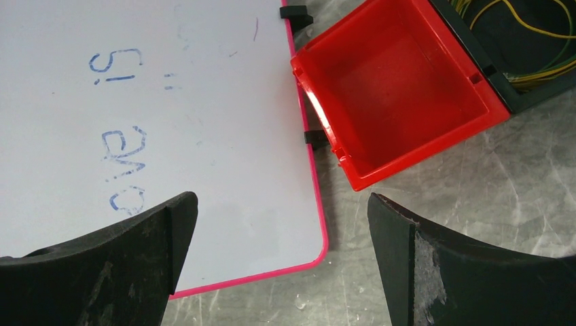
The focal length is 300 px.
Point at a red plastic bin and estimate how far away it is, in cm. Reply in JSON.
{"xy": [397, 87], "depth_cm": 30.7}
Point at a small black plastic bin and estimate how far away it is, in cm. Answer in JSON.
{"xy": [505, 47], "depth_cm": 26.5}
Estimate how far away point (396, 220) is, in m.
0.107
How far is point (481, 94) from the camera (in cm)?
20.2
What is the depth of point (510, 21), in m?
0.265
